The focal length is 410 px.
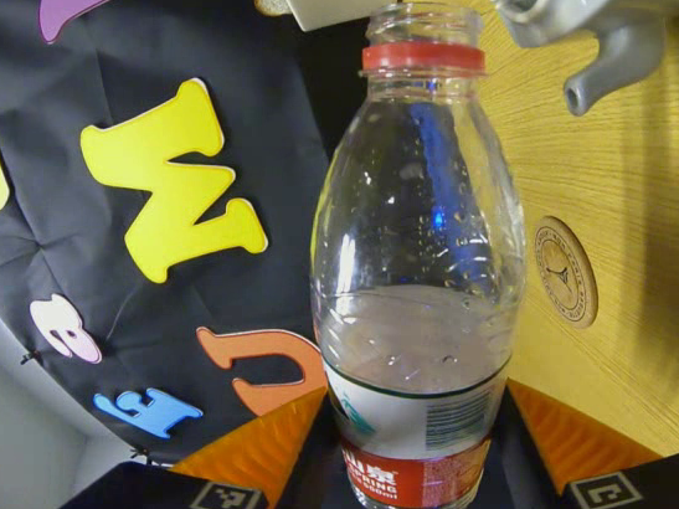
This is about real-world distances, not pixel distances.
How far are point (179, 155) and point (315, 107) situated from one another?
0.812 feet

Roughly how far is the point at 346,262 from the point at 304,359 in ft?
2.345

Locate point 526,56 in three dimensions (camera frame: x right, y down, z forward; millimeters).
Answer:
(119, -149, 210)

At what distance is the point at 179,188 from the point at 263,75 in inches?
9.88

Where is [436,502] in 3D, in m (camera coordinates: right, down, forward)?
(0.029, 0.103, 0.115)

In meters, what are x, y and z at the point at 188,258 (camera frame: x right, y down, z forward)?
(-0.277, 0.013, 0.686)

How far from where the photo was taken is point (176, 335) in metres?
0.782

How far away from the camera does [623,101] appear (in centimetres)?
13.7

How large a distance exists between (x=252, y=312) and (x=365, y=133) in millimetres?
673

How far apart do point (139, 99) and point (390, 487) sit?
0.712 meters

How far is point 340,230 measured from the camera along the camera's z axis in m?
0.091

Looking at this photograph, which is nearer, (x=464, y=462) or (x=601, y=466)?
(x=601, y=466)

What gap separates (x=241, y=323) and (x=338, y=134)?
0.429m

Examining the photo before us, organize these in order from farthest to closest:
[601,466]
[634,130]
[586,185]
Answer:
1. [586,185]
2. [634,130]
3. [601,466]

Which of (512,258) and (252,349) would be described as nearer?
(512,258)

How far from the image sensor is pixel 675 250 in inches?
5.42

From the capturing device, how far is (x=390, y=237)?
8.5cm

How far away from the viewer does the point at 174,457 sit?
98.0 cm

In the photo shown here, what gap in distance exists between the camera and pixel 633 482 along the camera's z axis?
57mm

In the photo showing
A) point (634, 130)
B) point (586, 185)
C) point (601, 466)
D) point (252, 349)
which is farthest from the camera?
point (252, 349)

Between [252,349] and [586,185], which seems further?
[252,349]

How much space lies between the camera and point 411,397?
0.093 m

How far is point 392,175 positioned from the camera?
0.275 feet
